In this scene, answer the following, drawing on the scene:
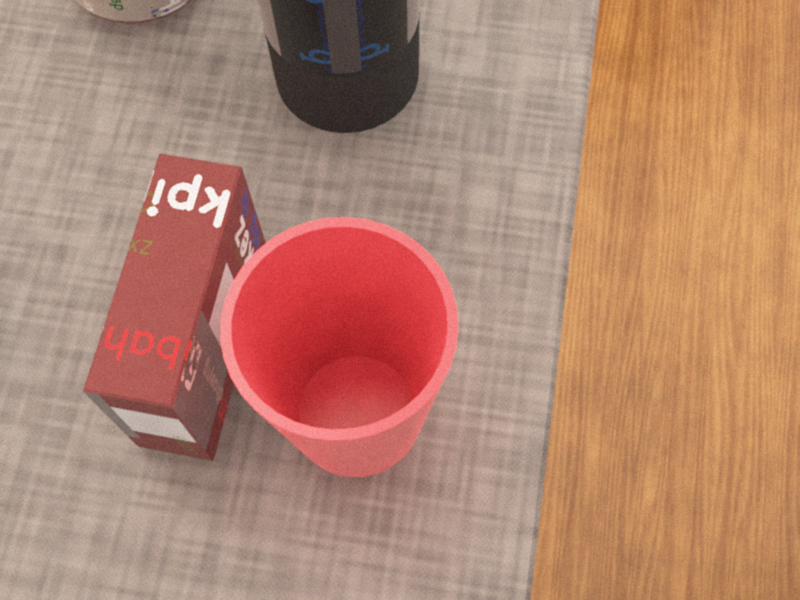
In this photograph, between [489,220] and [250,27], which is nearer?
[489,220]

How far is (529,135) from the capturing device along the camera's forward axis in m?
0.424

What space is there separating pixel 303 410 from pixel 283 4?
5.59 inches

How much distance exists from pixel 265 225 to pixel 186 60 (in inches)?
3.37

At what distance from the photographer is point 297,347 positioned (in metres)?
0.358

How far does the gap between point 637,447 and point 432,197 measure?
0.919m

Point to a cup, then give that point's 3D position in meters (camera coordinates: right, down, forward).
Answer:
[341, 340], at (-0.021, 0.014, 0.373)

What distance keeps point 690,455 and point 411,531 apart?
0.964 metres

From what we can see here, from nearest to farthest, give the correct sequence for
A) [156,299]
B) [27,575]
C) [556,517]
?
1. [156,299]
2. [27,575]
3. [556,517]

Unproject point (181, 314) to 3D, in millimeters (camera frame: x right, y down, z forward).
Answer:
(-67, 4, 323)

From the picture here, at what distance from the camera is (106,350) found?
319 mm

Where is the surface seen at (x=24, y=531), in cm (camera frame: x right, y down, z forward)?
(-13.1, 8.1, 36.7)

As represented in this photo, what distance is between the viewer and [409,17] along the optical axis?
381mm

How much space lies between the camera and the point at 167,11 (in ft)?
1.450

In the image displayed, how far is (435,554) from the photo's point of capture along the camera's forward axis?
36.2cm

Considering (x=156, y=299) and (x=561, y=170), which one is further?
(x=561, y=170)

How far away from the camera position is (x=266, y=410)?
0.288 m

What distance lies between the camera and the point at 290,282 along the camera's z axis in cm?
32.6
